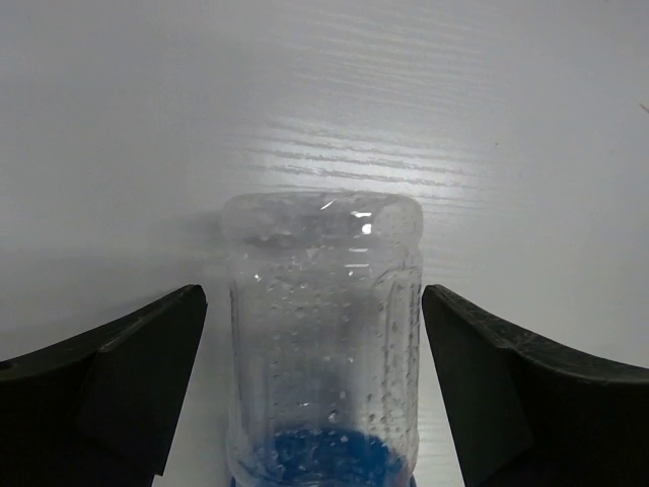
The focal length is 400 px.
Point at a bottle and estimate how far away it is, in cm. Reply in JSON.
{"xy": [323, 334], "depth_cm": 14.2}
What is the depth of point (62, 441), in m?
0.071
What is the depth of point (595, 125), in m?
0.195
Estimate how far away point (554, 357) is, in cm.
7.8
